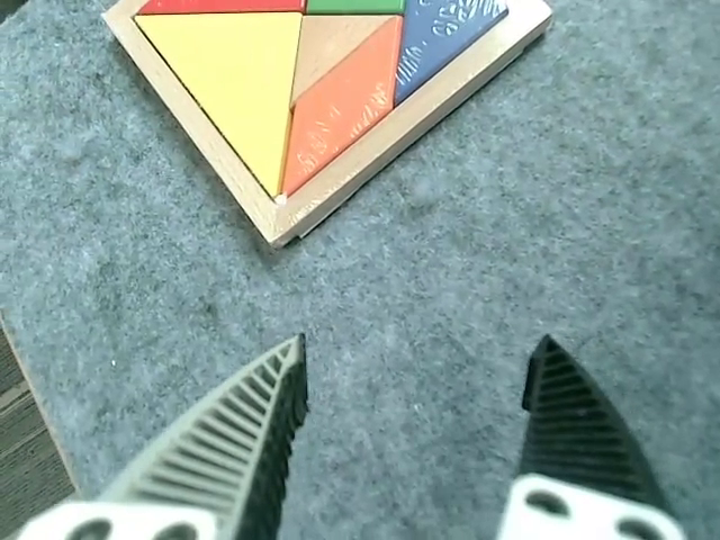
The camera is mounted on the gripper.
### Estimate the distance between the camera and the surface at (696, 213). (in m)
0.160

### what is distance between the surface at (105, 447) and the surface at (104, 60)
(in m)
0.152

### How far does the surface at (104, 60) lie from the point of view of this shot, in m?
0.207

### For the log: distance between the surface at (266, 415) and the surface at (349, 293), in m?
0.082

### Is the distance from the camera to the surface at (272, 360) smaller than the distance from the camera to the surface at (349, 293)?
Yes

